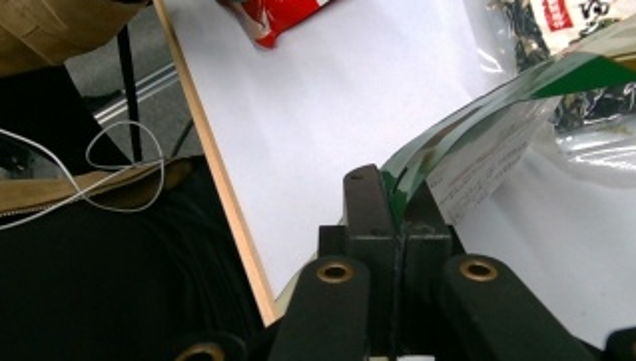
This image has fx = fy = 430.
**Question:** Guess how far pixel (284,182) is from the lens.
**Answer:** 11.4 inches.

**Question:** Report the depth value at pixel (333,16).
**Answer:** 13.3 inches.

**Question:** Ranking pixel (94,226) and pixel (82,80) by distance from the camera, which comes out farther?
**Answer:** Pixel (82,80).

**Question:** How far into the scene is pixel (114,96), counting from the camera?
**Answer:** 55.3 inches.

